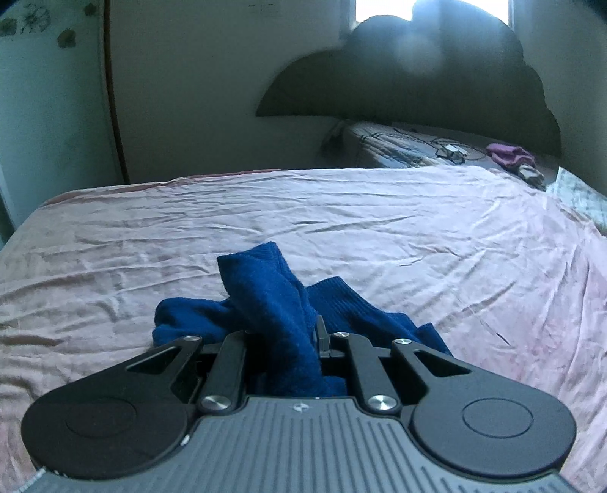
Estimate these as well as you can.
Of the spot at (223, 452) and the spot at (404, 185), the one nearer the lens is the spot at (223, 452).
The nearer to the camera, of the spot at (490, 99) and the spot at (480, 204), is the spot at (480, 204).
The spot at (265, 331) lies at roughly 101 mm from the camera.
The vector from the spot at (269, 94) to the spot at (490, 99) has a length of 1197 mm.
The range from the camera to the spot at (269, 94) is 1132 mm.
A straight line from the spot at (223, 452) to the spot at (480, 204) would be 571 mm long.
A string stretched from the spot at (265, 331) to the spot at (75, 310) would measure 278 mm.
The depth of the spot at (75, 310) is 239 mm.
